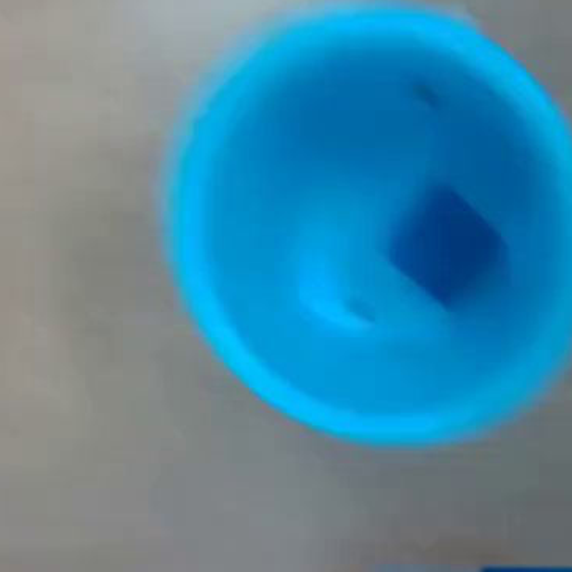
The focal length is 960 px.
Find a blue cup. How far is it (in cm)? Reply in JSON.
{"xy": [383, 227], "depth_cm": 29.1}
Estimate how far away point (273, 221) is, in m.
0.279
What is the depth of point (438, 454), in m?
0.319
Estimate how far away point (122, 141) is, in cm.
29.8
